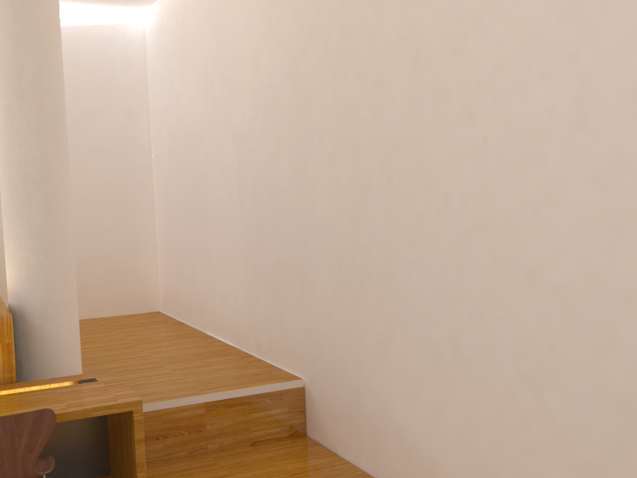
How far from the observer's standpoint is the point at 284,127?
4.96 metres

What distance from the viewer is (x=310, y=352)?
4832 millimetres

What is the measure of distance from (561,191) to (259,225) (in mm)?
2970

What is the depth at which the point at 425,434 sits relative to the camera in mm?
3708

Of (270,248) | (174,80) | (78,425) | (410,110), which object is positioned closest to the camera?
(410,110)

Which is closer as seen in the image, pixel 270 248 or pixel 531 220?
pixel 531 220

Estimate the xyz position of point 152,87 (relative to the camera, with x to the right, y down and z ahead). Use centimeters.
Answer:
(-176, -161, 790)

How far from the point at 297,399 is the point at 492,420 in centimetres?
190

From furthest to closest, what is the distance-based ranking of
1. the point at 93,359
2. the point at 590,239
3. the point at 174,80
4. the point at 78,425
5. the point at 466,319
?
the point at 174,80 → the point at 93,359 → the point at 78,425 → the point at 466,319 → the point at 590,239

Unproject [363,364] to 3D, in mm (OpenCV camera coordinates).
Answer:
(250, 701, 4216)

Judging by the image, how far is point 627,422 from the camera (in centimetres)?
261

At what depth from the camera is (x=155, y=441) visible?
14.7ft

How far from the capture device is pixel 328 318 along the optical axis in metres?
4.56

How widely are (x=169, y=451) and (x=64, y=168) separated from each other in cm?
188

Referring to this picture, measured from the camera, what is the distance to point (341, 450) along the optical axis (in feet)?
14.9

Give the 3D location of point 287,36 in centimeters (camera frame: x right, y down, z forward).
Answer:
(-20, -130, 482)

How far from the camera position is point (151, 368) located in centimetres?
541

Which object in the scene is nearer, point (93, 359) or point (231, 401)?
point (231, 401)

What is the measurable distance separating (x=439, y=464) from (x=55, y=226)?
2.70 m

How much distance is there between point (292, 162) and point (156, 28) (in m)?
3.50

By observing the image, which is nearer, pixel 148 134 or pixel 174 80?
pixel 174 80

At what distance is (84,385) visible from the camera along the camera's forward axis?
3998 mm

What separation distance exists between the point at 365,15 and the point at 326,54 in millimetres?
471
